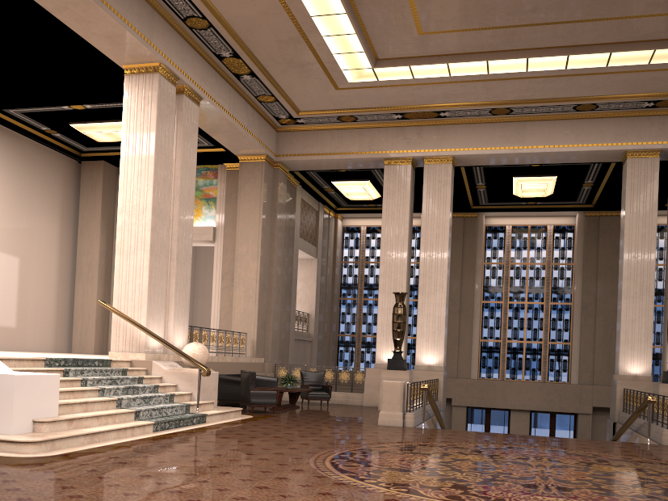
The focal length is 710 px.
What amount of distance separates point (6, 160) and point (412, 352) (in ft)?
47.3

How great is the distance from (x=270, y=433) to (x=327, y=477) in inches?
149

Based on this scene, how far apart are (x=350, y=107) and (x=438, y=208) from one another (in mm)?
3304

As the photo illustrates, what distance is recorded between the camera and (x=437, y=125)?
18459mm

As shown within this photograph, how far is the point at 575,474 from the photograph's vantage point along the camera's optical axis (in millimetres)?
7698

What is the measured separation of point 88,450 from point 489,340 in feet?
61.6

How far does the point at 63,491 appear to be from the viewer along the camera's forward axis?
537cm

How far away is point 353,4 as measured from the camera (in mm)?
13316

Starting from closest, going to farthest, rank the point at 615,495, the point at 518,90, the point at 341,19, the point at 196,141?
the point at 615,495 → the point at 341,19 → the point at 196,141 → the point at 518,90

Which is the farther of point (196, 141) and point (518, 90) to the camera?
point (518, 90)

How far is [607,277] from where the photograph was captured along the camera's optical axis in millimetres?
23393

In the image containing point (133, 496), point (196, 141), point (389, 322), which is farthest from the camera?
point (389, 322)

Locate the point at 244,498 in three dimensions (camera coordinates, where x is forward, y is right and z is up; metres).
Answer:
(5.47, -0.71, -1.97)

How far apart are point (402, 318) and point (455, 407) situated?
824 centimetres

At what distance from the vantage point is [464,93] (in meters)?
16.9

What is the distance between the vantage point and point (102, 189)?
19940 millimetres

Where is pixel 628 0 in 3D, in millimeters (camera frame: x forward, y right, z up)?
(12859, 4976, 4175)

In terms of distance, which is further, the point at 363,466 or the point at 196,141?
the point at 196,141

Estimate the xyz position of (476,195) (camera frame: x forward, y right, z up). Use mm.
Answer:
(23050, 4510, 1685)

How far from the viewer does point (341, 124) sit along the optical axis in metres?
19.0

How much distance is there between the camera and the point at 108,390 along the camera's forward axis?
1022 centimetres

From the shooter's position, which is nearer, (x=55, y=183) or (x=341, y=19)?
(x=341, y=19)

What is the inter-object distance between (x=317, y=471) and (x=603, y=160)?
45.3ft
